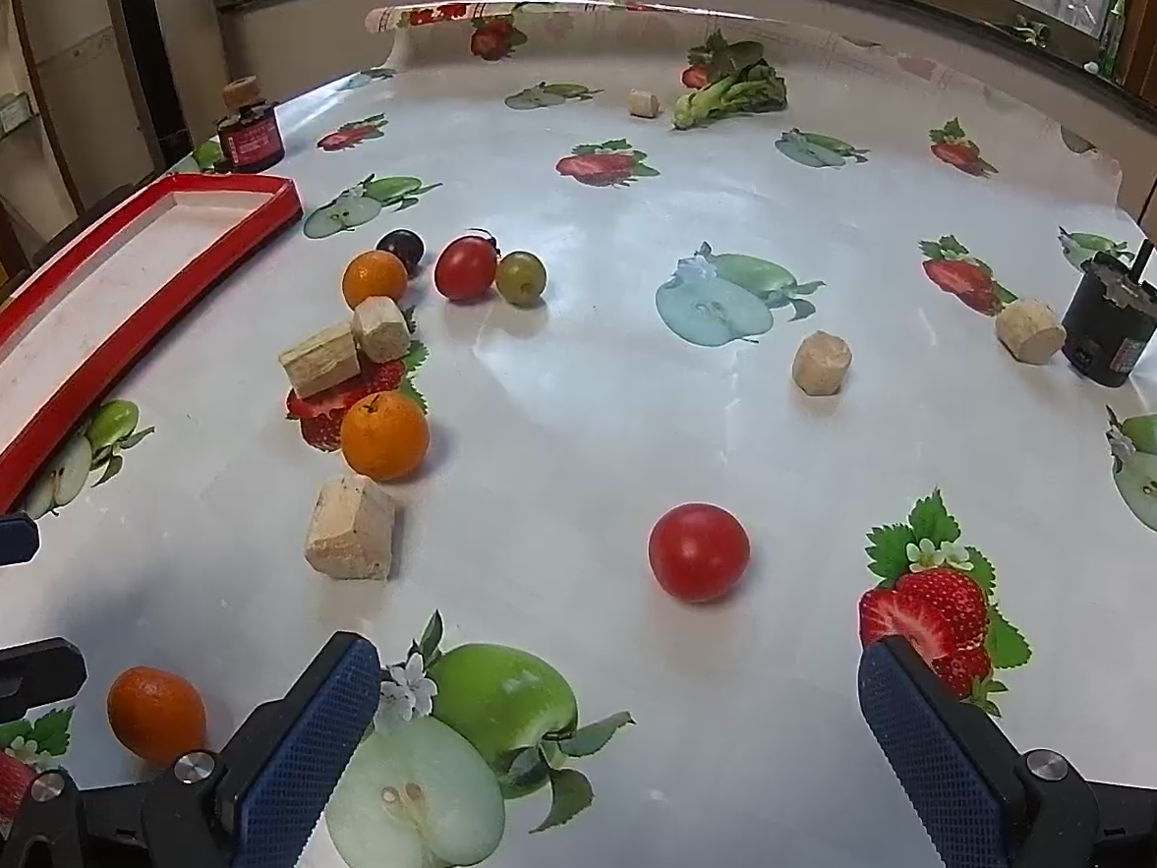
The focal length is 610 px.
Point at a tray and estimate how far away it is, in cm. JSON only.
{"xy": [106, 307], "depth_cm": 31.2}
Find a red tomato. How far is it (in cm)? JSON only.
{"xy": [696, 543], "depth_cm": 18.7}
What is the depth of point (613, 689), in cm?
18.2
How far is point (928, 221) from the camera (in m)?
0.379
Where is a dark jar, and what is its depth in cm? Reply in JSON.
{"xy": [248, 134], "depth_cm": 40.5}
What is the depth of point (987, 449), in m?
0.246
